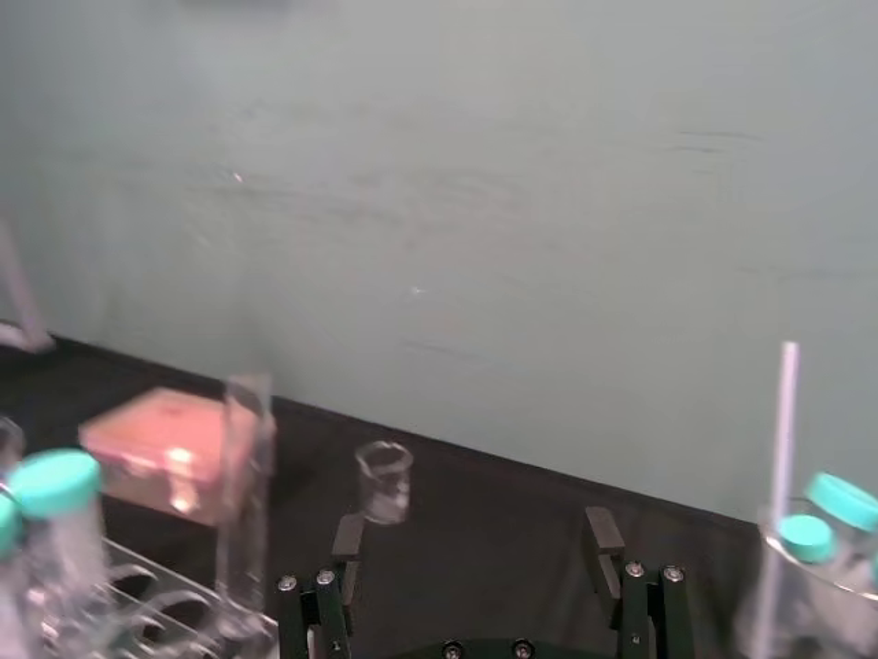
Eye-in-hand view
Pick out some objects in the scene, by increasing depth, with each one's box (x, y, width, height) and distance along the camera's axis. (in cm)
1. clear glass test tube: [215, 375, 61, 265]; 22.4 cm
2. clear glass test tube: [8, 449, 104, 210]; 23.8 cm
3. clear glass test tube: [807, 472, 71, 107]; 28.4 cm
4. white stirring rod: [750, 342, 48, 317]; 31.3 cm
5. small glass beaker: [355, 441, 58, 85]; 43.3 cm
6. white plastic stand: [0, 218, 54, 135]; 67.0 cm

